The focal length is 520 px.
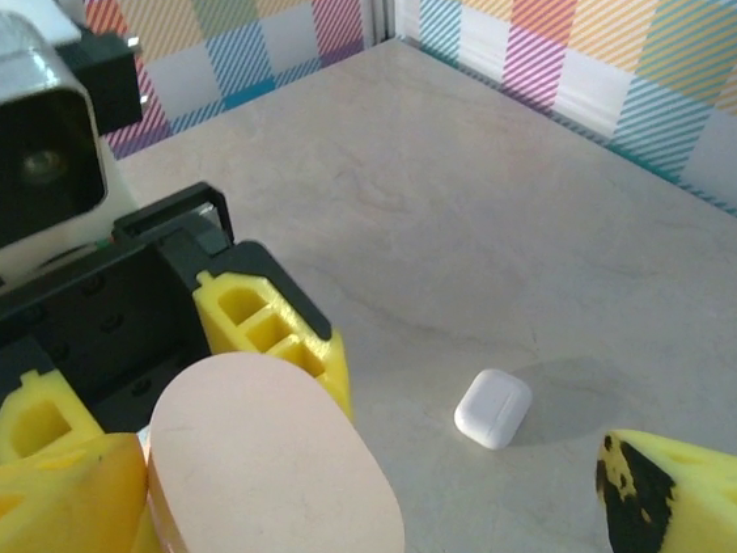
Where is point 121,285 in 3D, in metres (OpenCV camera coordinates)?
(-0.069, 0.002, 0.143)

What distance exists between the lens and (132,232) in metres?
0.15

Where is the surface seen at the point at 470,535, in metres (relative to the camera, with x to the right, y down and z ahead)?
(0.069, 0.173, 0.348)

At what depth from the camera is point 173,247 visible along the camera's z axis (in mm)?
146

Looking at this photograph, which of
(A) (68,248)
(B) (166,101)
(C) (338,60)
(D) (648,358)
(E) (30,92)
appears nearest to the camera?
(E) (30,92)

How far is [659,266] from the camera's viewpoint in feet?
1.57

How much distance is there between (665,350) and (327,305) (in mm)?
289

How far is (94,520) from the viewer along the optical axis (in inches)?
3.05

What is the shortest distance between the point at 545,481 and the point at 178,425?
0.33 metres

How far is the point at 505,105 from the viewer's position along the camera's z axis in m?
0.66

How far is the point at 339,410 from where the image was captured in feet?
0.36

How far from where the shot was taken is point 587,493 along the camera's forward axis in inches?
14.10

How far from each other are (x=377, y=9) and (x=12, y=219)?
0.82 meters

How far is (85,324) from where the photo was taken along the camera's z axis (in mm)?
140

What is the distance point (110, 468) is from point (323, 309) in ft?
1.30

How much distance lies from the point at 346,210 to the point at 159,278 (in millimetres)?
416

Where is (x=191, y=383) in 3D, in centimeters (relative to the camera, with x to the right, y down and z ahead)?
(-3.6, 2.2, 10.5)

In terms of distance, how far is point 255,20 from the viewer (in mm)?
717

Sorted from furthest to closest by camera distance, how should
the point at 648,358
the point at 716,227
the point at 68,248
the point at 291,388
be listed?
the point at 716,227 > the point at 648,358 > the point at 68,248 > the point at 291,388

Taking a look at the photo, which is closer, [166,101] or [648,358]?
[648,358]

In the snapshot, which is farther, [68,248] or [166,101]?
[166,101]

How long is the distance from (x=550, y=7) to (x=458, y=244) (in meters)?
0.31

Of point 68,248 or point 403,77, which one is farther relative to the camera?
point 403,77
